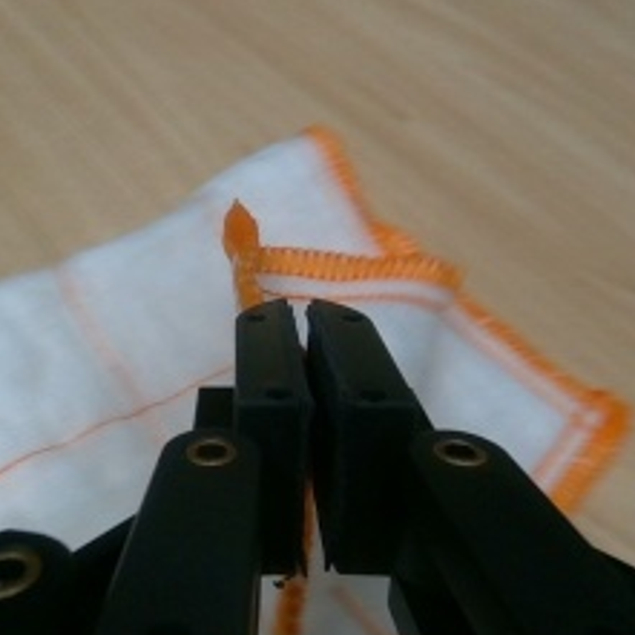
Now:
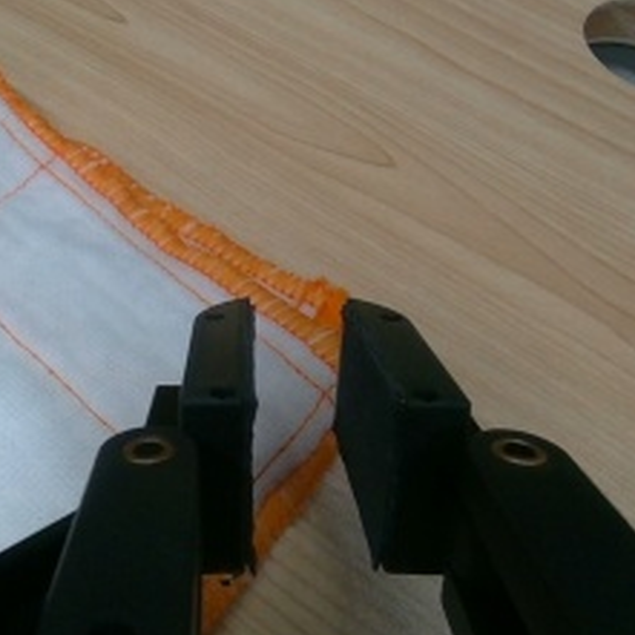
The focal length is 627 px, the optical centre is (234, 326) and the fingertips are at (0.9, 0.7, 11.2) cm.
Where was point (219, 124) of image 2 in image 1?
[498, 231]
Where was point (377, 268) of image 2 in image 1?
out of view
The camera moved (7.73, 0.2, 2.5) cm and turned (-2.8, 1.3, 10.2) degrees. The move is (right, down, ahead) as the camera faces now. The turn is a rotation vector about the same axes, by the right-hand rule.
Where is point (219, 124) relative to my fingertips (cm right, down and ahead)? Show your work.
In image 1: (498, 231)
Lens distortion: small
Corrected for the turn = (498, 231) rotated by (2.8, -1.3, -10.2) degrees = (460, 156)
Disparity in x = 460 - 219 = 241 px
Pixels from centre = 460 - 234 = 226 px
Depth = (focal length · move right - pixels from centre · move ahead) / disparity = (627 · 7.73 - 226 · 2.5) / 241 = (4846.71 - 565) / 241 = 4281.71 / 241 = 17.8 cm
Right of the camera = (x - centre x) · depth / focal length = (219 - 234) · 17.8 / 627 = -0.4 cm
Down from the camera = (y - centre y) · depth / focal length = (124 - 326) · 17.8 / 627 = -5.7 cm
From the fingertips = (right, down, depth) - fingertips = (-0.4, -5.7, 17.8) - (0.9, 0.7, 11.2) = (-1.3, -6.4, 6.6) cm
Between the fingers? no
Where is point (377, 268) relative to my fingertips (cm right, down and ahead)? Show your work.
In image 1: out of view, so can't triangulate
Depth by eye ≈ 15.5 cm
Right of the camera = (x - centre x) · depth / focal length = (377 - 234) · 15.5 / 627 = 3.5 cm
Down from the camera = (y - centre y) · depth / focal length = (268 - 326) · 15.5 / 627 = -1.4 cm
From the fingertips = (right, down, depth) - fingertips = (3.5, -1.4, 15.5) - (0.9, 0.7, 11.2) = (2.6, -2.1, 4.3) cm
Between the fingers? no
